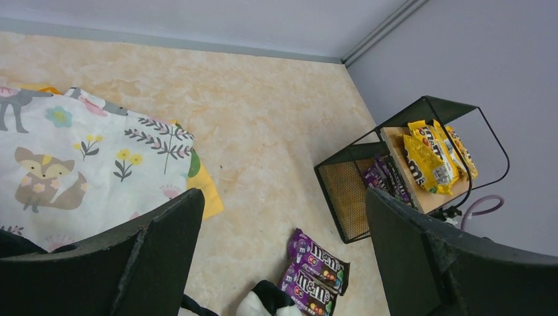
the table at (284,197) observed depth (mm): 497
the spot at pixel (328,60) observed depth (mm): 835
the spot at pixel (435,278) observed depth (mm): 82
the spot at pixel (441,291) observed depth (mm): 80
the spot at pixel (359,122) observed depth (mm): 775
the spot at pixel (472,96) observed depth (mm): 710
